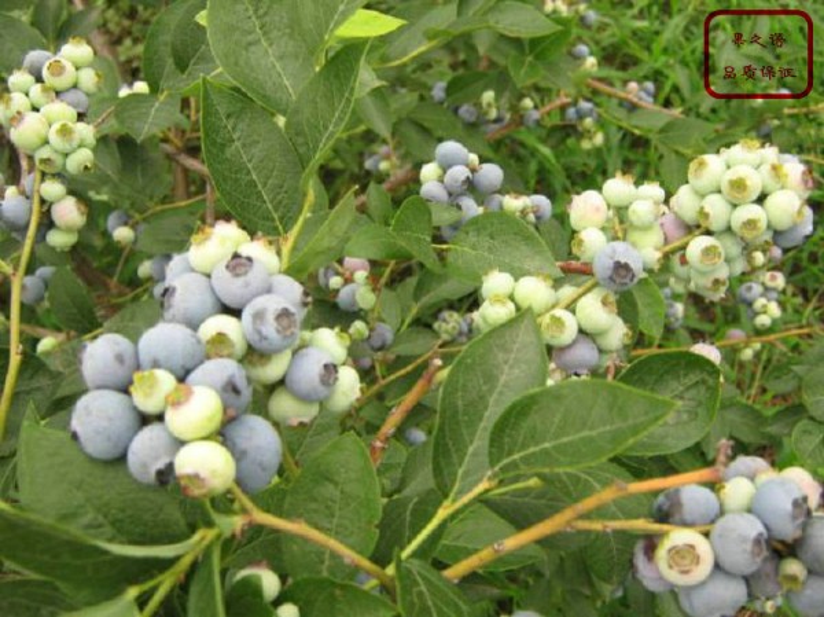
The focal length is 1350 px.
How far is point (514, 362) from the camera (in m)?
0.33
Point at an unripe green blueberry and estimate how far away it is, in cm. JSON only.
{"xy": [203, 469], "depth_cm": 27.9}
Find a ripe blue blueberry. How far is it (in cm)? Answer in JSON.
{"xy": [253, 451], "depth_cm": 29.3}
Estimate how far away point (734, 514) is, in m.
0.30
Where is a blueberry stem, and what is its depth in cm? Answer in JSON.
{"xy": [571, 515], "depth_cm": 31.9}
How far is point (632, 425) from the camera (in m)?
0.28
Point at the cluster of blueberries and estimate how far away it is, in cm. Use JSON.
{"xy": [213, 370], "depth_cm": 28.9}
